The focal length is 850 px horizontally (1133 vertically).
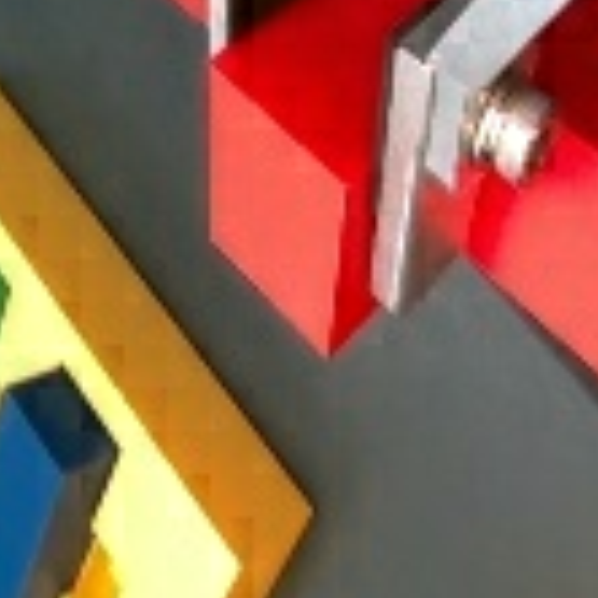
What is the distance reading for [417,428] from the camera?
0.313 m

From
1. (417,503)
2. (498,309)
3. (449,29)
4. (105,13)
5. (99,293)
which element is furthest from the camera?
(105,13)

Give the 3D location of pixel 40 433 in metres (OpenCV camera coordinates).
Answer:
(-0.095, 0.037, 0.307)

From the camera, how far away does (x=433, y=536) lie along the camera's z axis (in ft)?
1.028

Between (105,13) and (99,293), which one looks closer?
(99,293)

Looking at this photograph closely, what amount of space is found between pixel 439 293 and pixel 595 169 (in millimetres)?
160

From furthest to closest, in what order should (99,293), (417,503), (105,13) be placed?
(105,13), (99,293), (417,503)

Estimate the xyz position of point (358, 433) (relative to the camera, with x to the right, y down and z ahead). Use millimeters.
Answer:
(23, 39, 326)

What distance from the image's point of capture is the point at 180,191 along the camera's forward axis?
1.182 feet

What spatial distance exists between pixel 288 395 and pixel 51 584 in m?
0.112

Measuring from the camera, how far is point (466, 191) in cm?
14.6

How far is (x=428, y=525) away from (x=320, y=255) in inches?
7.55

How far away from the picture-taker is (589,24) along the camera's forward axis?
180 mm

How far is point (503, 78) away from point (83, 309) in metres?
0.250

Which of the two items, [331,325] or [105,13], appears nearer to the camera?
[331,325]

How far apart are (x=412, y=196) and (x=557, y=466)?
0.597 ft

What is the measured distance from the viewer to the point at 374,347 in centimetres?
31.8

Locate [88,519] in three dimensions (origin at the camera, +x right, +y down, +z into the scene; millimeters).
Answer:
(-84, 66, 333)

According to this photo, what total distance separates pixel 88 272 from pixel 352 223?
0.240 metres

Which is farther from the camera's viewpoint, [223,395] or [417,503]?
[223,395]

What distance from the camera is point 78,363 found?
0.328 meters

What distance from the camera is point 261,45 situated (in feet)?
0.486

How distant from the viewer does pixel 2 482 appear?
31.8 cm
